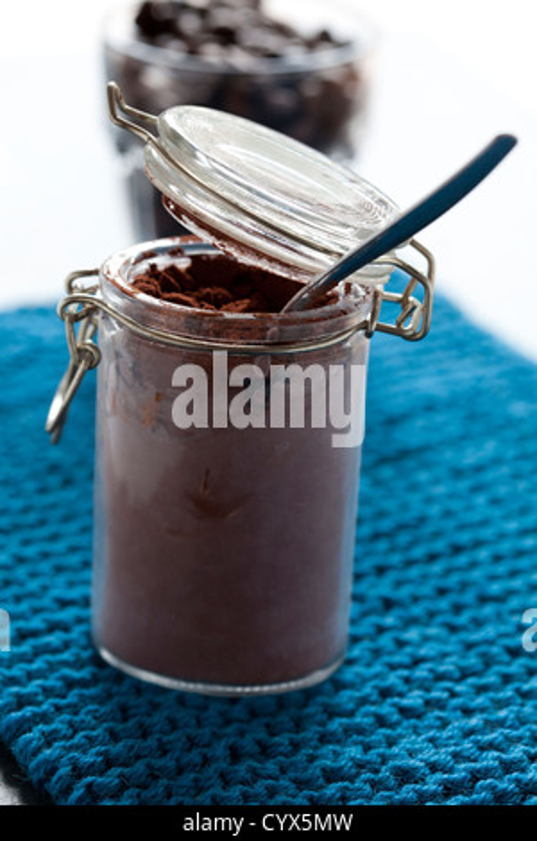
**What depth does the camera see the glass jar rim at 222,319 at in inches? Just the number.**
20.9

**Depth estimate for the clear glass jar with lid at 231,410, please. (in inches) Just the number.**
21.2

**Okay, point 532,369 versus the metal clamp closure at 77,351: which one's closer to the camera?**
metal clamp closure at 77,351

